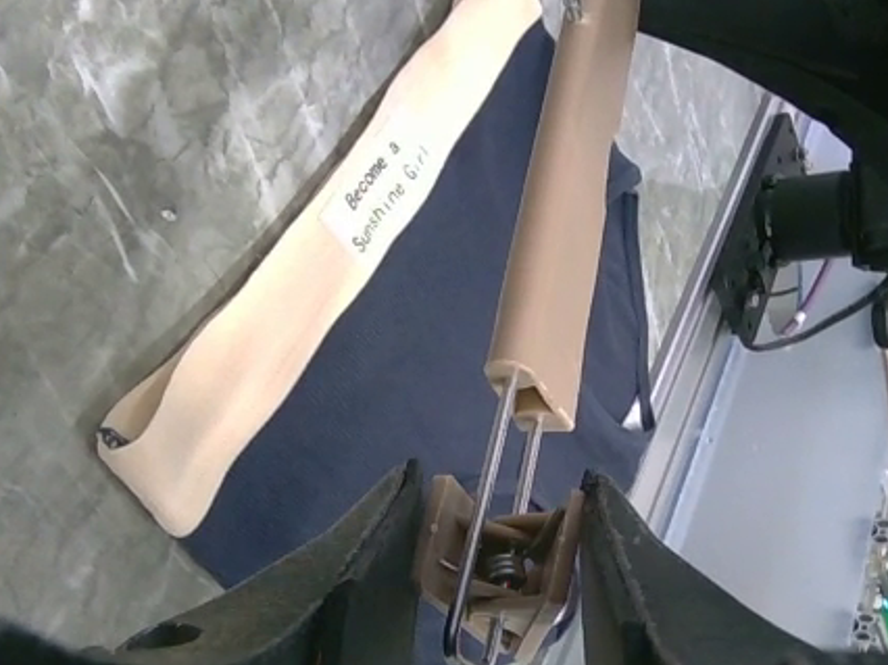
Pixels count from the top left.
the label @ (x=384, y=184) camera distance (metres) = 0.299
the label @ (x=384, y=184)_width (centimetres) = 3.1
